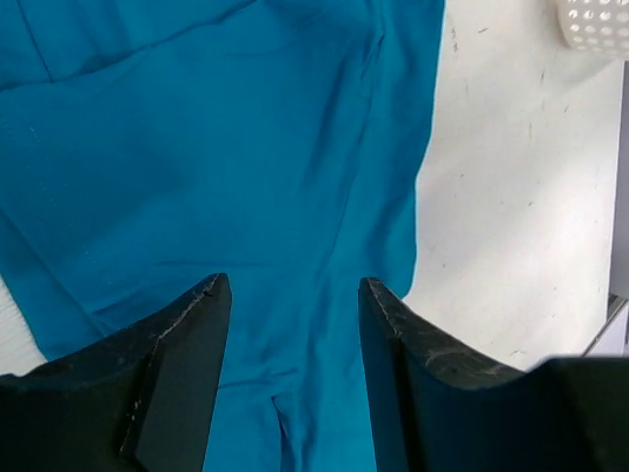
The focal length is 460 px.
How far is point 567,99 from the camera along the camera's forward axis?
0.41 metres

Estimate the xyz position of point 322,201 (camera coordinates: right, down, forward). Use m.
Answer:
(0.004, -0.018, 0.249)

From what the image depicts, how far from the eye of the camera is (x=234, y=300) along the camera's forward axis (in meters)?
0.23

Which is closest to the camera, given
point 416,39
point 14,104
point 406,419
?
point 406,419

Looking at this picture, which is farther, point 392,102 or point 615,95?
point 615,95

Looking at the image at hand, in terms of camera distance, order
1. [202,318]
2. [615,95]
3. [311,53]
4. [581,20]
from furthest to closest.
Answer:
1. [615,95]
2. [581,20]
3. [311,53]
4. [202,318]

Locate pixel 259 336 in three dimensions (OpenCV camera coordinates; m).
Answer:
(-0.029, 0.053, 0.247)

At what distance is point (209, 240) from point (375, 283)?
9.9 centimetres

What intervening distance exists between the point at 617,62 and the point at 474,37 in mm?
258

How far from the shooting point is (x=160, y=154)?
0.19m

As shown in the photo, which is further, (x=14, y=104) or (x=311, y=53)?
(x=311, y=53)

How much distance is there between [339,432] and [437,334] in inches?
9.81

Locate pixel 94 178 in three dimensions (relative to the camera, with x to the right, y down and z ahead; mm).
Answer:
(-83, -22, 173)

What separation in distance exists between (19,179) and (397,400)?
0.15 metres

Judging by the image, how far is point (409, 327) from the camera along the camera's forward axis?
0.10 meters

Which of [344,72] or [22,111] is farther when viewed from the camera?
[344,72]

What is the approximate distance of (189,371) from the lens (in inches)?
4.10

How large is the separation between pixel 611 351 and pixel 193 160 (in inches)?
29.47

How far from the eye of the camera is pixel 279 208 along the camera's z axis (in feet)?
0.76

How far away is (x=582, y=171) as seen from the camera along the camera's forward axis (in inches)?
18.75

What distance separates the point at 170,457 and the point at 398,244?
227mm

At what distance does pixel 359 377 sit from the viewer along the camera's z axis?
0.32 m

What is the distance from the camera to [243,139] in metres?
0.21
